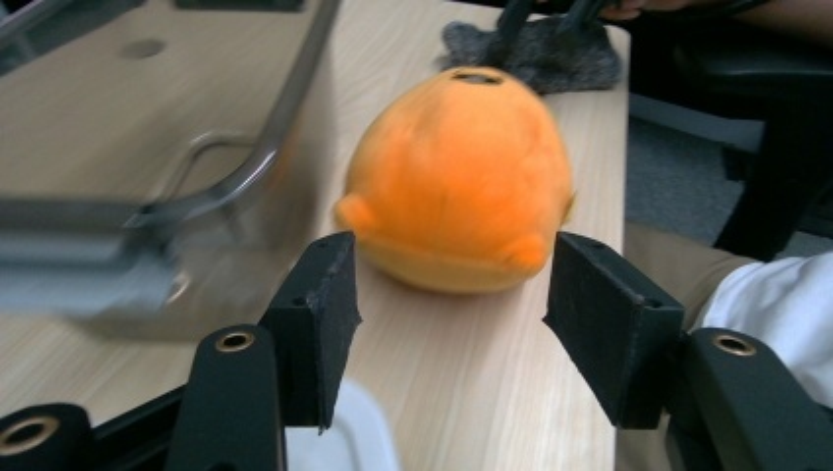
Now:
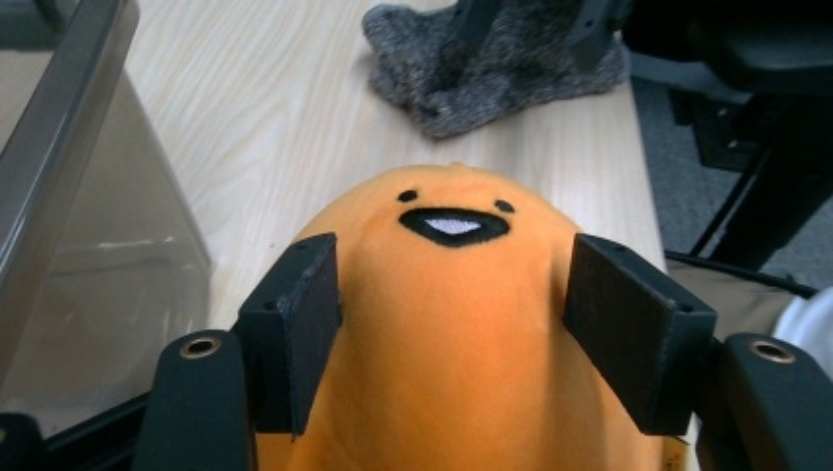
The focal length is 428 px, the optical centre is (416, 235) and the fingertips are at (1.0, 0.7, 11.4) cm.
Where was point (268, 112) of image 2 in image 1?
[374, 82]
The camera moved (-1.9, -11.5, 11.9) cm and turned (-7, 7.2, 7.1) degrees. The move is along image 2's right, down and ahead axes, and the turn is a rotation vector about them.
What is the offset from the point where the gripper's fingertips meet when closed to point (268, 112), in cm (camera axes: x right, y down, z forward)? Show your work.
In image 1: (374, 82)
Lens distortion: small
With the camera's turn undone = (374, 82) rotated by (7, -7.2, -7.1) degrees = (291, 26)
Disparity in y = 26 − 112 = -86 px
Pixels from centre = 26 − 235 = -209 px
Depth = (focal length × move down − pixels from centre × move ahead) ÷ disparity = (428 × (-11.5) − (-209) × 11.9) ÷ (-86) = (-4922 − (-2487.1)) ÷ (-86) = -2434.9 ÷ (-86) = 28.3 cm
Right of the camera = (x − centre x) × depth ÷ focal length = (268 − 416) × 28.3 ÷ 428 = -9.8 cm
Down from the camera = (y − centre y) × depth ÷ focal length = (112 − 235) × 28.3 ÷ 428 = -8.1 cm
Offset = (right, down, depth) − fingertips = (-9.8, -8.1, 28.3) − (1.0, 0.7, 11.4) = (-10.8, -8.8, 16.9) cm
Between the fingers? no
